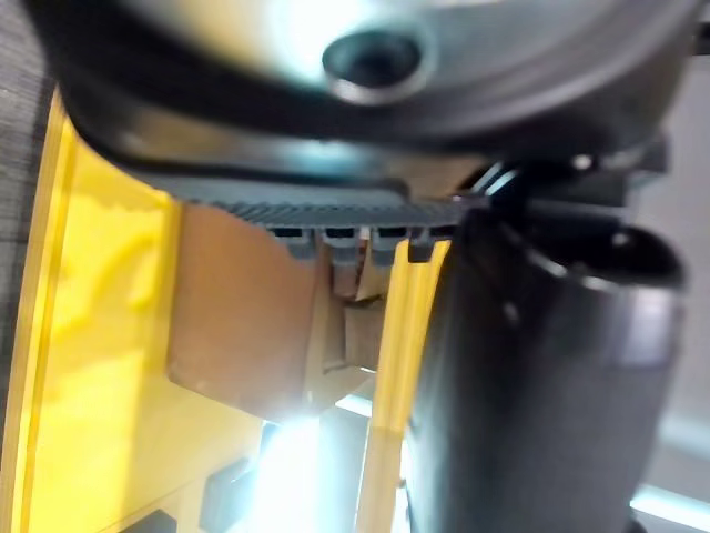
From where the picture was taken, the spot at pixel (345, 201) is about 6.5 cm away.
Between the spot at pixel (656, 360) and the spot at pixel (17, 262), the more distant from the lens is the spot at pixel (17, 262).
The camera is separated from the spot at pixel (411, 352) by 20.9 cm.
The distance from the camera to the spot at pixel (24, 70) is 54.4 cm.
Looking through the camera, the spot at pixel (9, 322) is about 58.0 cm away.
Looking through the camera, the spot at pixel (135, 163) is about 5.1 cm away.
